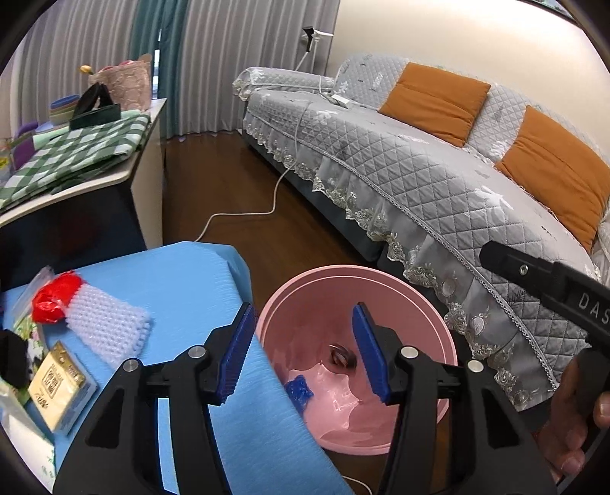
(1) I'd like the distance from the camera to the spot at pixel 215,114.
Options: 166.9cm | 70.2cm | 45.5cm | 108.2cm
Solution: 166.9cm
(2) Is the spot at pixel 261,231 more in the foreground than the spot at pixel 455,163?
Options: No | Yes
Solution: No
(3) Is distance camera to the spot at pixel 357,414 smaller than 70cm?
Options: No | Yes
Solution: Yes
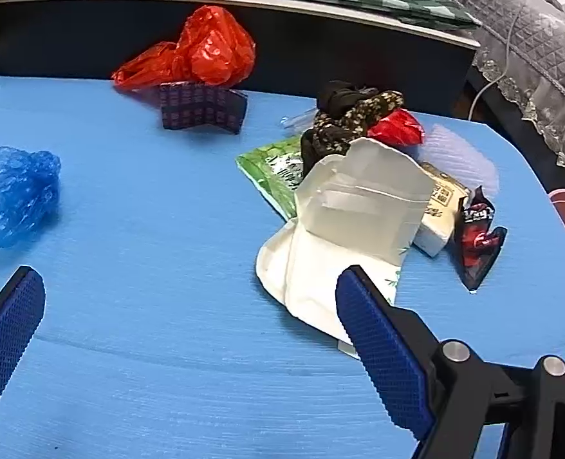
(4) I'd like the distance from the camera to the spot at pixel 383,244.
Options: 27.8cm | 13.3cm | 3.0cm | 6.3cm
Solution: 27.8cm
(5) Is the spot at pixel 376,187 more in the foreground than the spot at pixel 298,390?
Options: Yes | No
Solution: No
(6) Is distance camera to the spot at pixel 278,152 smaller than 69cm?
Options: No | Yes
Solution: Yes
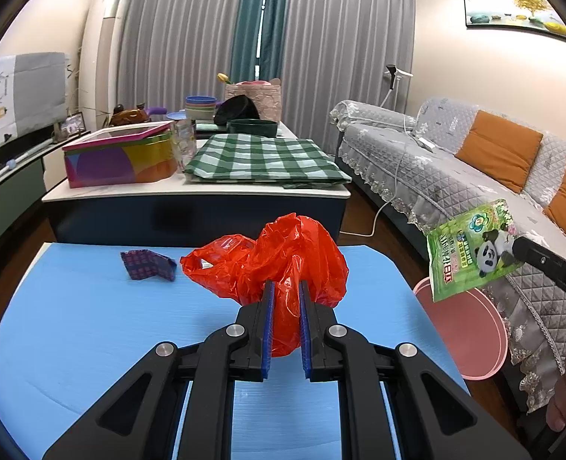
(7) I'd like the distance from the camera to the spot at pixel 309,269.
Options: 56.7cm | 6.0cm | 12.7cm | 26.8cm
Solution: 12.7cm
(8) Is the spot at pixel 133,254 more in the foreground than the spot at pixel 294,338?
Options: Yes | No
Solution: No
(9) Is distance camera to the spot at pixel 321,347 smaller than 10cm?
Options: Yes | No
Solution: Yes
